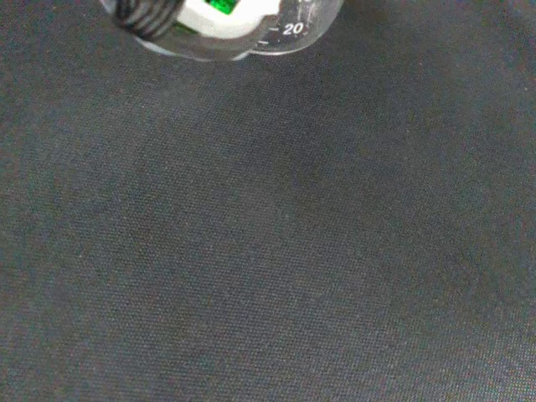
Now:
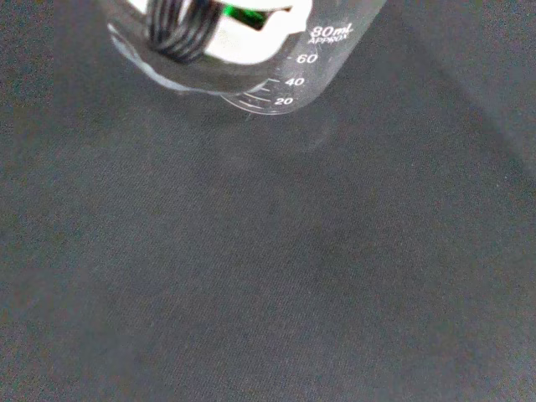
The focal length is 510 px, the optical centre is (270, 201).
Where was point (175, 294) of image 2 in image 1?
[114, 221]
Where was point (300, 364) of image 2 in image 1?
[275, 305]
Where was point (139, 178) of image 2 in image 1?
[70, 81]
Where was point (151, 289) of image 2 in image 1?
[83, 215]
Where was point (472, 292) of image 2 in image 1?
[494, 217]
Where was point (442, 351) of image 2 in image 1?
[456, 288]
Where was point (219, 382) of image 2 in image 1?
[169, 327]
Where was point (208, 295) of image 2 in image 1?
[158, 222]
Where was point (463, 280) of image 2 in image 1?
[483, 203]
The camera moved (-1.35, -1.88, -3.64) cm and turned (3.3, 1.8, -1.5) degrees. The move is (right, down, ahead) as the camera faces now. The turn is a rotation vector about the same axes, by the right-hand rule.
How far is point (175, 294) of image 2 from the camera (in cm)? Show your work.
Match in image 1: (114, 221)
Lens distortion: small
With the camera's turn undone = (114, 221) rotated by (-3.3, -1.8, 1.5) degrees = (95, 247)
Shift in x = 95 - 175 = -80 px
Pixels from centre = 95 - 270 = -175 px
Depth = (focal length * move right - pixels from centre * move ahead) / shift = (510 * (-1.35) - (-175) * (-3.64)) / (-80) = (-688.5 - 637) / (-80) = -1325.5 / (-80) = 16.6 cm
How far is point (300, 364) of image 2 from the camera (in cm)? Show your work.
Match in image 1: (275, 305)
Lens distortion: small
With the camera's turn undone = (275, 305) rotated by (-3.3, -1.8, 1.5) degrees = (256, 336)
Shift in x = 256 - 300 = -44 px
Pixels from centre = 256 - 270 = -14 px
Depth = (focal length * move right - pixels from centre * move ahead) / shift = (510 * (-1.35) - (-14) * (-3.64)) / (-44) = (-688.5 - 50.96) / (-44) = -739.46 / (-44) = 16.8 cm
